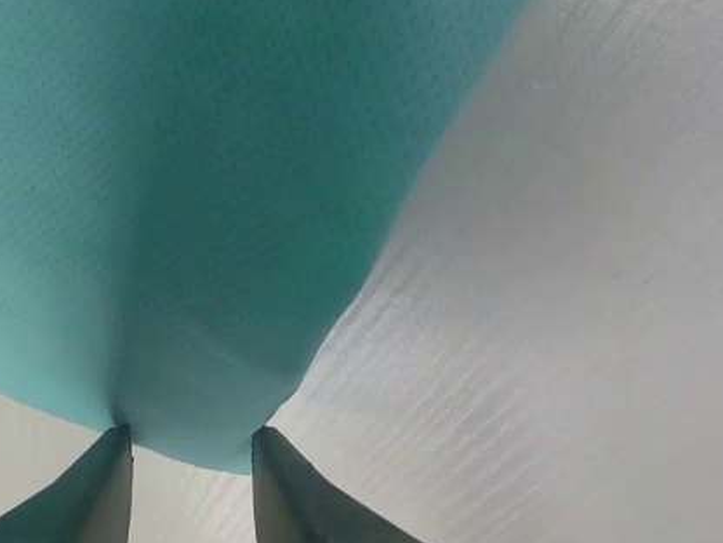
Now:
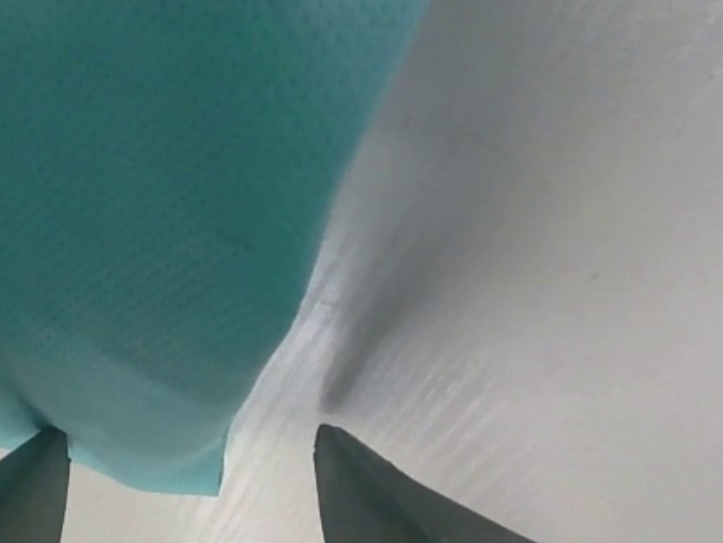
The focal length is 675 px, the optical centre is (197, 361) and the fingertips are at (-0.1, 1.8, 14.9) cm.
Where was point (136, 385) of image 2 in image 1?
[200, 346]
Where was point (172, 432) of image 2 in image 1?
[231, 402]
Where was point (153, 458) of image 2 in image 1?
[209, 433]
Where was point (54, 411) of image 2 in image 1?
[127, 389]
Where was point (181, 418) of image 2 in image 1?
[243, 385]
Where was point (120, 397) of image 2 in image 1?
[183, 356]
